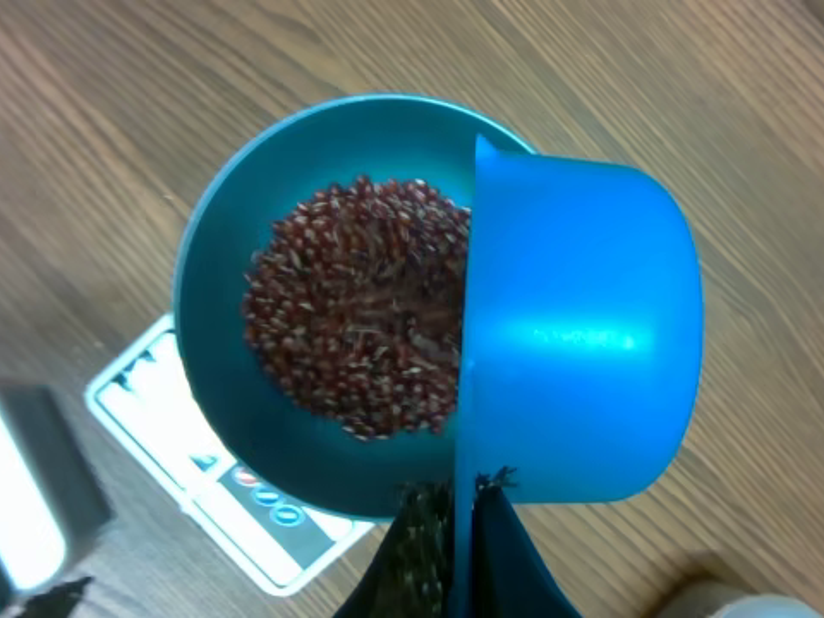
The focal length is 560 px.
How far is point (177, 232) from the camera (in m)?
0.304
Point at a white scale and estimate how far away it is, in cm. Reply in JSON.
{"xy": [282, 539], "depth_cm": 29.2}
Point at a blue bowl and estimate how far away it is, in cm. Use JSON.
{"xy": [385, 136], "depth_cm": 24.4}
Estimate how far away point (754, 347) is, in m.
0.347
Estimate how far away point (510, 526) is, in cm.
7.4
